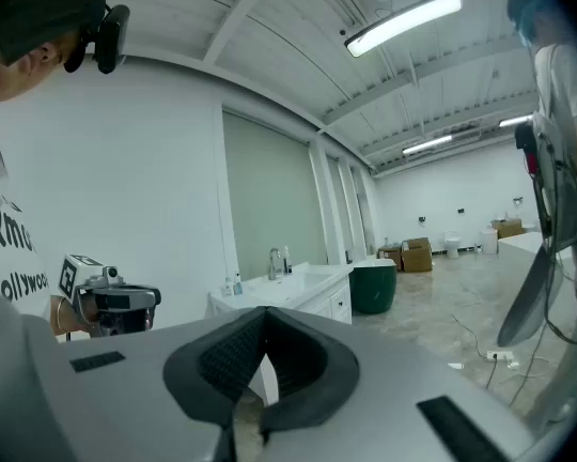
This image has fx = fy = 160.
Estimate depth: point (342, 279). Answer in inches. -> 48 in
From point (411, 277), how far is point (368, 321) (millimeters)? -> 1560 mm
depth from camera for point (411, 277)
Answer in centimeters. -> 252 cm
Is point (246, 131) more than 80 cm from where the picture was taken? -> Yes
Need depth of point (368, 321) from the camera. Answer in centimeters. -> 164 cm
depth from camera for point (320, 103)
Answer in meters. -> 1.87 m
